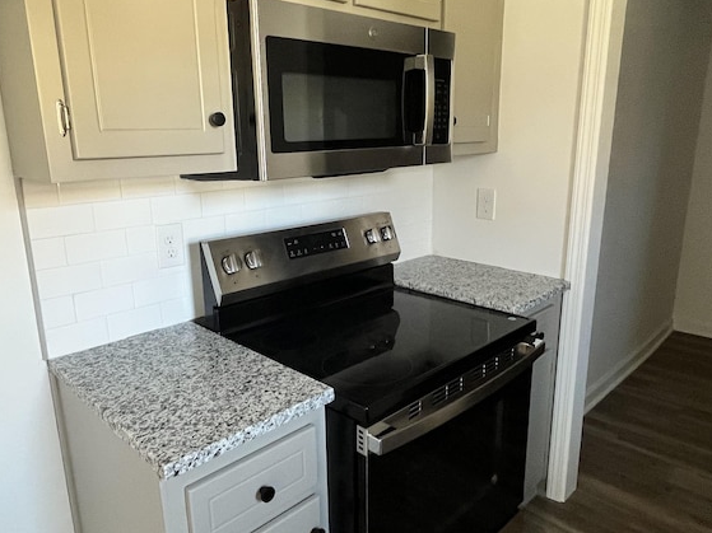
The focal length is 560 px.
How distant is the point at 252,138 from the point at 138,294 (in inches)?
21.5

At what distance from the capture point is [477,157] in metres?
2.11

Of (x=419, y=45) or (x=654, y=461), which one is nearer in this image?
(x=419, y=45)

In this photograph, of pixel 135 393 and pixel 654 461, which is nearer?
pixel 135 393

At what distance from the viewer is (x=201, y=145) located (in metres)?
1.22

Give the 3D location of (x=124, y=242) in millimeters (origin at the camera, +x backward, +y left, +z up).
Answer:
(-1422, 598, 63)

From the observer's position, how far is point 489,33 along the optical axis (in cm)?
187

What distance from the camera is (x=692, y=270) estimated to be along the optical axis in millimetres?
3783

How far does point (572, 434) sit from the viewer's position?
2108 mm

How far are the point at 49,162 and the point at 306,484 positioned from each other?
85 cm

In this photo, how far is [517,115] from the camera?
1.96 meters

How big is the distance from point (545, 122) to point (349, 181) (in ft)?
2.28

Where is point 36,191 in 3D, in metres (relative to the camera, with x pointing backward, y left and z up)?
(-1.25, 0.73, 0.17)

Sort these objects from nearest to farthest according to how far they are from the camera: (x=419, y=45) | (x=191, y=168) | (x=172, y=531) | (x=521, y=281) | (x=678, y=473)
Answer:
1. (x=172, y=531)
2. (x=191, y=168)
3. (x=419, y=45)
4. (x=521, y=281)
5. (x=678, y=473)

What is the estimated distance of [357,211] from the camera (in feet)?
6.58

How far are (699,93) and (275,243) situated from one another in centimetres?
310

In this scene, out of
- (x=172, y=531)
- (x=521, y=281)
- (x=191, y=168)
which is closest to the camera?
(x=172, y=531)

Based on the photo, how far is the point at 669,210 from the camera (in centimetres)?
341

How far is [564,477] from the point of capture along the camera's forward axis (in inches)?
84.9

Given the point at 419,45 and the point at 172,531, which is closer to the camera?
the point at 172,531

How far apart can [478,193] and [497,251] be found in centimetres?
23

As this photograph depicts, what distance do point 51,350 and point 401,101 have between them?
111 cm

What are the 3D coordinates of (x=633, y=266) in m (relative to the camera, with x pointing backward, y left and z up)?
(-3.09, -1.52, 0.00)
